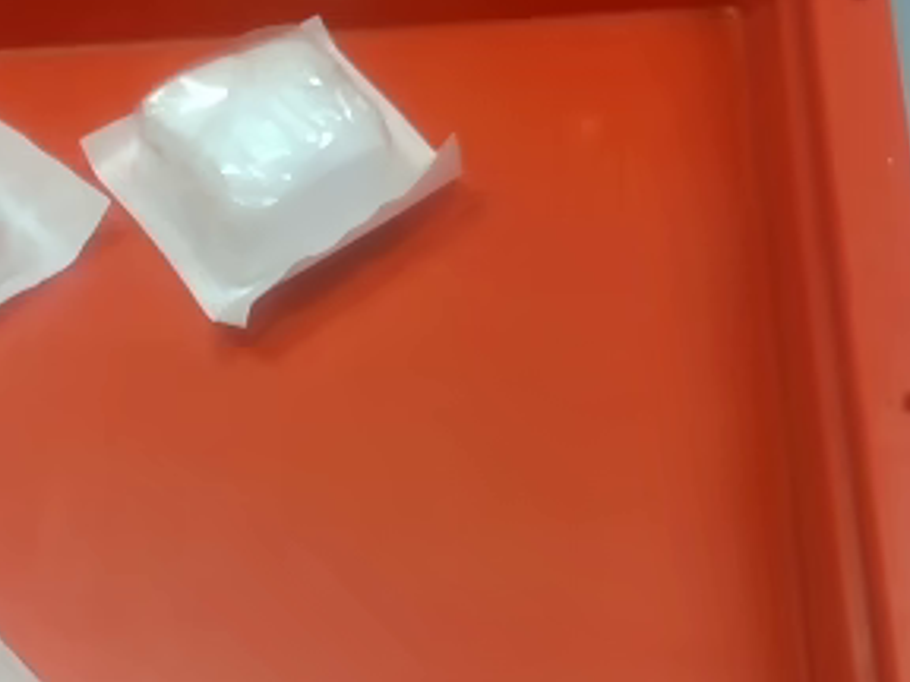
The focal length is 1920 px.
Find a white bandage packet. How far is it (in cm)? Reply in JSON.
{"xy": [263, 159], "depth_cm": 44.9}
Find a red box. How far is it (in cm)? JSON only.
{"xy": [497, 617], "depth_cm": 41.1}
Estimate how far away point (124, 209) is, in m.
0.48
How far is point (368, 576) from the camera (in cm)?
41.9
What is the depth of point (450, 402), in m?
0.44
